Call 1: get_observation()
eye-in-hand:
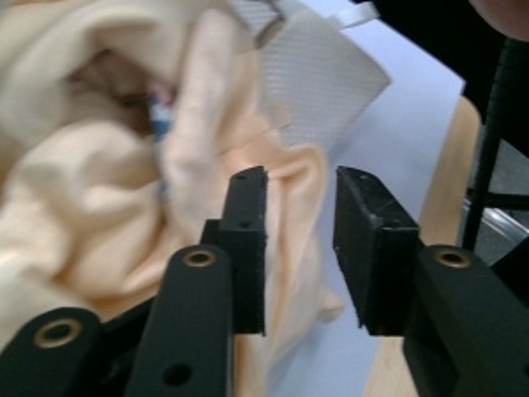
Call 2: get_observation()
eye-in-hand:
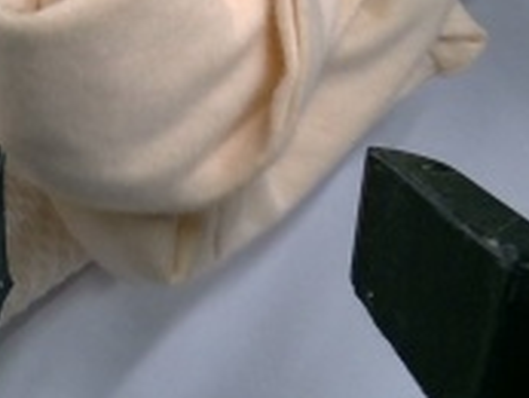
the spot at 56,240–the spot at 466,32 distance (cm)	12.9
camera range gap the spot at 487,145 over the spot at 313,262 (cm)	5.6
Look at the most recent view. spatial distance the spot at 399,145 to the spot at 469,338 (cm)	14.0
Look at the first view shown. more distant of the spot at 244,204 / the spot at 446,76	spot at 446,76
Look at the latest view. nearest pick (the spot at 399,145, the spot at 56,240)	spot at 56,240
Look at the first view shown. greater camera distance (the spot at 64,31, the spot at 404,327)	spot at 64,31
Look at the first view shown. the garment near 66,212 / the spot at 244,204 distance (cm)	5.4
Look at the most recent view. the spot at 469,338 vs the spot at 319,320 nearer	spot at 469,338
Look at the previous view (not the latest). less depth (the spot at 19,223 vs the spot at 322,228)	spot at 19,223
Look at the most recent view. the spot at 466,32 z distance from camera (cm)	19.6
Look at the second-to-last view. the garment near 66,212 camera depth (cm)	10.5
